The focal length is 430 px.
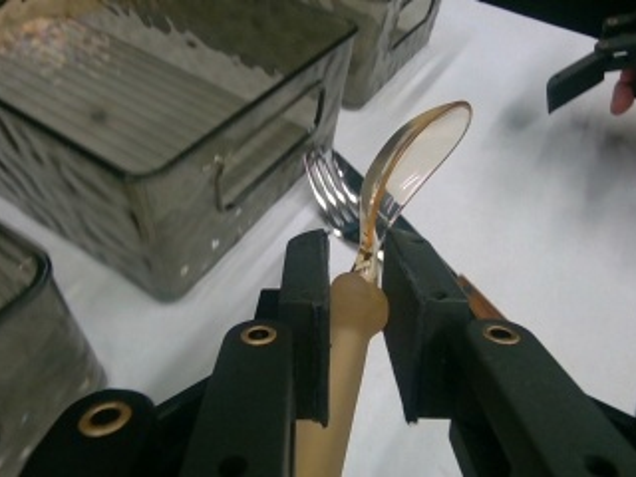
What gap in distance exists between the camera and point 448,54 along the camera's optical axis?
38.1cm

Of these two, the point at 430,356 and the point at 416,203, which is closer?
the point at 430,356

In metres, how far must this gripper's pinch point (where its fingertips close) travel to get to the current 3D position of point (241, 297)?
0.10

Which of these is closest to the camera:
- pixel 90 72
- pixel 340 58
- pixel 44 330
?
pixel 44 330

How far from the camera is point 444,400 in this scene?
76 millimetres

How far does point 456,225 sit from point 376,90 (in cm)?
12.7

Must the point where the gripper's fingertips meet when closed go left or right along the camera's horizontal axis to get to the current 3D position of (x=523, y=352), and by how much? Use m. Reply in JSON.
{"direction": "right", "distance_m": 0.021}

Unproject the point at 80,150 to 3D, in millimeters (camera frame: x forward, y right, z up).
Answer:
(137, -76, 28)

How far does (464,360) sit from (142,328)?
0.502 feet

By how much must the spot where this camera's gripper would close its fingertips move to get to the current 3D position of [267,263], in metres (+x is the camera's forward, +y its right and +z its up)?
(0.100, -0.034, -0.005)

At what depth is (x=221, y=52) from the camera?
28.2 cm

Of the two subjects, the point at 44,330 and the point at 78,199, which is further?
the point at 78,199

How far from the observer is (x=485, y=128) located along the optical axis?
0.32 m

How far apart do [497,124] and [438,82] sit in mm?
61

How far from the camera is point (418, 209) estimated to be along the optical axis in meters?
0.25

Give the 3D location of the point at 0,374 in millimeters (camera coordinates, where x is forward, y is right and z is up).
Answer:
(110, -81, -35)

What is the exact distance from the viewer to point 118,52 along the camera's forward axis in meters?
0.31

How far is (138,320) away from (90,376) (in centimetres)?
3.7

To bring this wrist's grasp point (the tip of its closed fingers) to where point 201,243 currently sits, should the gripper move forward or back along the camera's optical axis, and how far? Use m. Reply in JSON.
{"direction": "forward", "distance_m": 0.071}

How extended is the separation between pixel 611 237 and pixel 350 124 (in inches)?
6.99

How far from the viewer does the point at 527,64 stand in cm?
39.0

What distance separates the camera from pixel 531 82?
0.37m

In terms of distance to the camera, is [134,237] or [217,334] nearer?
[134,237]

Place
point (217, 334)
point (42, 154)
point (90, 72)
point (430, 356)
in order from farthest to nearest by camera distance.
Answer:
point (90, 72) > point (217, 334) > point (42, 154) > point (430, 356)

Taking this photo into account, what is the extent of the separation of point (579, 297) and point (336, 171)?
14.9cm

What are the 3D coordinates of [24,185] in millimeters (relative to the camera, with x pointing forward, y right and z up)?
(187, -128, 23)

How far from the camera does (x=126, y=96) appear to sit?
28.0 centimetres
